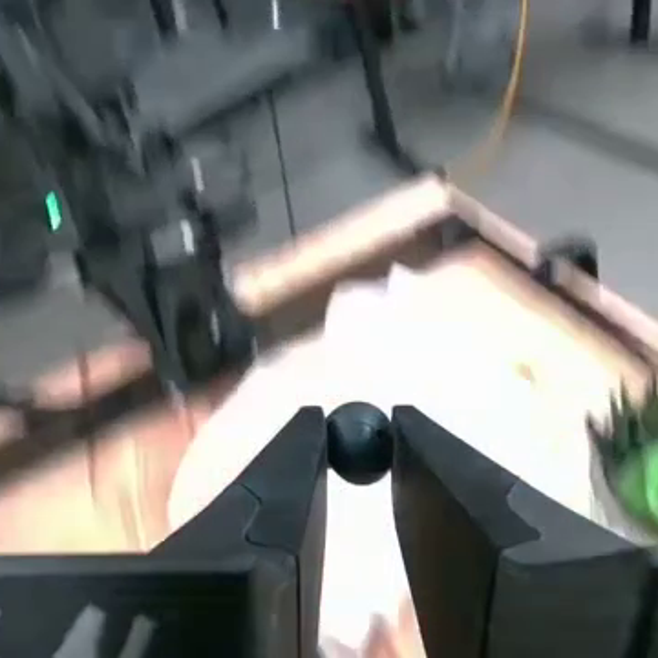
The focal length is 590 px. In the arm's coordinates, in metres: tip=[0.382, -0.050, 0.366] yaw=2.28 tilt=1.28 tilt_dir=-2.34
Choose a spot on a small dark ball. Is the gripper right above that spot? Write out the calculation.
Small dark ball: at (359, 423)
Where the gripper would land: (364, 430)
Gap right in the picture ~ 0.000 m
Gap up in the picture ~ -0.003 m
Picture right, in the arm's axes = (cos(yaw), sin(yaw)) = (cos(2.28), sin(2.28)) = (-0.651, 0.759)
Picture up, in the arm's axes = (-sin(yaw), cos(yaw)) = (-0.759, -0.651)
Move = gap right * picture right + gap up * picture up = 0.000 * (-0.651, 0.759) + (-0.003) * (-0.759, -0.651) = (0.002, 0.002) m
New position = tip + move = (0.382, -0.050) + (0.002, 0.002) = (0.384, -0.048) m
Length of the move = sqrt(0.002**2 + 0.002**2) = 0.003 m
Lined up (within 0.02 m)? 0.003 < 0.02, so yes
